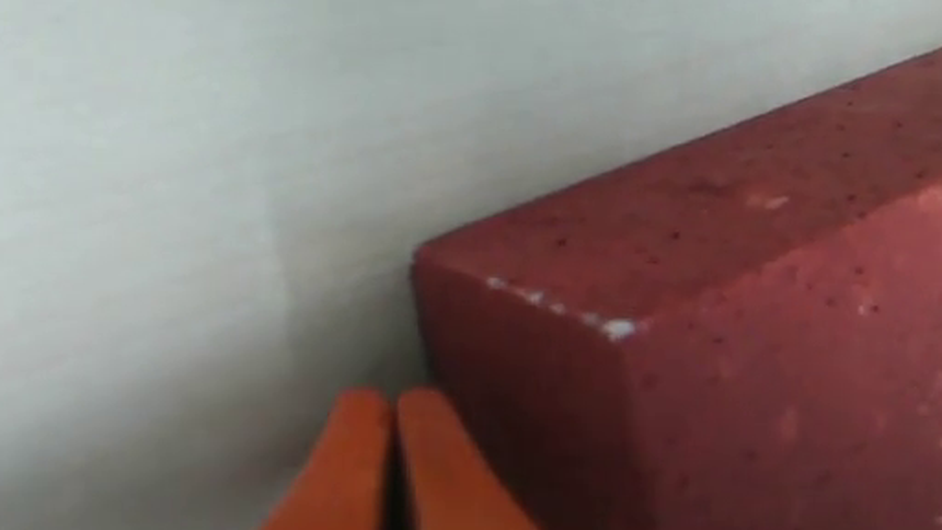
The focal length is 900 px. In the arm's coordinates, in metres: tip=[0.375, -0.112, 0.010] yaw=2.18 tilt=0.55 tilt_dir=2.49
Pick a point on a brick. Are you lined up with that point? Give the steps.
Brick: at (703, 352)
Where the gripper would land: (338, 417)
Gap right in the picture ≈ 0.017 m
Gap up in the picture ≈ 0.022 m
Picture right, in the arm's axes = (cos(yaw), sin(yaw)) = (cos(2.18), sin(2.18)) = (-0.572, 0.820)
Picture up, in the arm's axes = (-sin(yaw), cos(yaw)) = (-0.820, -0.572)
Move = gap right · picture right + gap up · picture up = 0.017 · (-0.572, 0.820) + 0.022 · (-0.820, -0.572) = (-0.028, 0.001) m
New position = tip + move = (0.375, -0.112) + (-0.028, 0.001) = (0.347, -0.111) m
Distance to move = √((-0.028)² + 0.001²) = 0.028 m
Lined up (within 0.02 m)? 0.028 ≥ 0.02, so no
